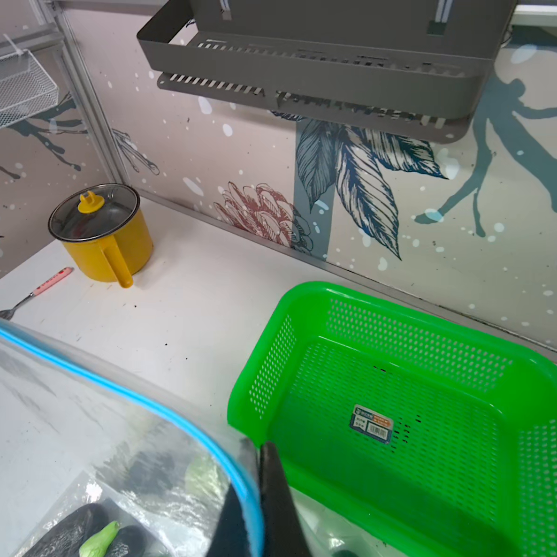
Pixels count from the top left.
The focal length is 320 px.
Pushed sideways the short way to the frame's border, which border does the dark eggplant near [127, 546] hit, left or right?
Left.
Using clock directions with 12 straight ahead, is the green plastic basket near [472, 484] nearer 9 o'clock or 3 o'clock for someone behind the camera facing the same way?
3 o'clock.
